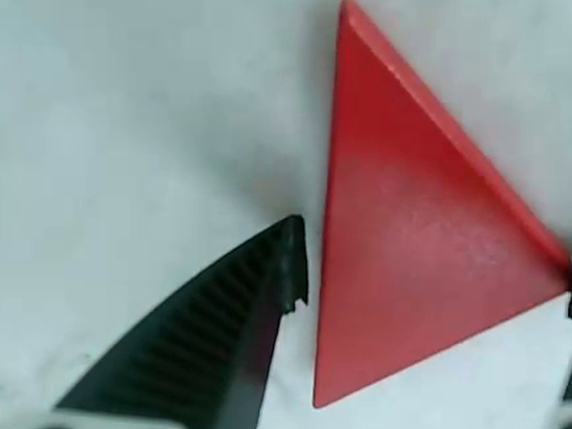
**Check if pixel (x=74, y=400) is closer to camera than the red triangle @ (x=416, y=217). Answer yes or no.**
yes

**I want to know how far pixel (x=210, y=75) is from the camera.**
0.114 m

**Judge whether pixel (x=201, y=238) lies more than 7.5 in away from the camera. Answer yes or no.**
no

